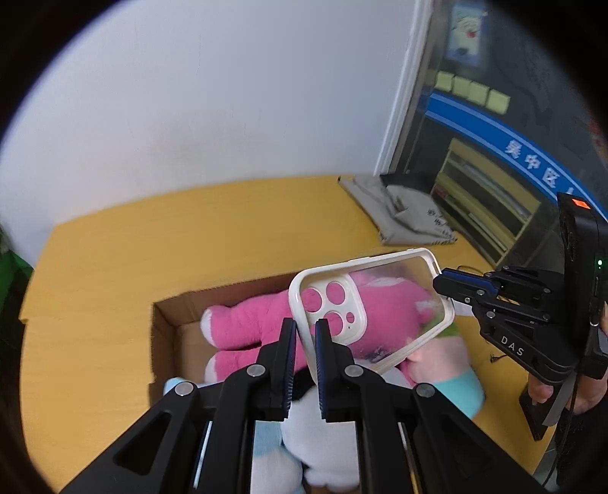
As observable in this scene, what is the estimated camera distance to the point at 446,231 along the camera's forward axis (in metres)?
0.644

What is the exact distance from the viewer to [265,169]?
2.393ft

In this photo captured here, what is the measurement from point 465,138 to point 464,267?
46.9 centimetres

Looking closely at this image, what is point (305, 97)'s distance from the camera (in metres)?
0.587

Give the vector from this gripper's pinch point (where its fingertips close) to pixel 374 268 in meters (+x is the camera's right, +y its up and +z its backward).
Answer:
(0.048, 0.030, -0.027)

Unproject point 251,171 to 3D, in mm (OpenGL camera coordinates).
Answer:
(-177, 299, -714)

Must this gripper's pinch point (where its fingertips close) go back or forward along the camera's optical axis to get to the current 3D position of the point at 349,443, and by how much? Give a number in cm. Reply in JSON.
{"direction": "forward", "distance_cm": 2.9}

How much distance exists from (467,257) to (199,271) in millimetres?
764

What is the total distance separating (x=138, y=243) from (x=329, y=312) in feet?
1.753

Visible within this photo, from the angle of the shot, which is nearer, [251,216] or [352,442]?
[352,442]

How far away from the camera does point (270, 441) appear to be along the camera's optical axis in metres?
0.183

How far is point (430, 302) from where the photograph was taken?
0.184 metres

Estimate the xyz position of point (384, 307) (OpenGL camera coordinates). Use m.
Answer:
(0.056, -0.032, -0.157)

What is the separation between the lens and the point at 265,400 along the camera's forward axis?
0.066 metres

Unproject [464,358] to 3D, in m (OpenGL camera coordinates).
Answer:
(0.226, -0.136, -0.255)

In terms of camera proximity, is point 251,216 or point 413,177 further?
point 413,177

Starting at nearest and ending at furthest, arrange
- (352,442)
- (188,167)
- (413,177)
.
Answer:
(352,442) < (188,167) < (413,177)

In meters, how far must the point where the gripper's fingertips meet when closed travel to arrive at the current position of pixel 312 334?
0.010

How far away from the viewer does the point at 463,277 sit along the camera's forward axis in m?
0.162

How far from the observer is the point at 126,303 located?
349 mm

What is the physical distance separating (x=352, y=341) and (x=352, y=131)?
2.664ft

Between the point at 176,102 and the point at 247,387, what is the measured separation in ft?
2.260

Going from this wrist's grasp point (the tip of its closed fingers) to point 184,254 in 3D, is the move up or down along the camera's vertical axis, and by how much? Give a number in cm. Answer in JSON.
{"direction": "up", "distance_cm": 5.4}

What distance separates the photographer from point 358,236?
0.596 m

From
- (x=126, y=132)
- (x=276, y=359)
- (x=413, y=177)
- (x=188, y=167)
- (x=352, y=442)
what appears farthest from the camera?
(x=413, y=177)

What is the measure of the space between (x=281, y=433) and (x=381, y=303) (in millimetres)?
171

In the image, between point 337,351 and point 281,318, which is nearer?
point 337,351
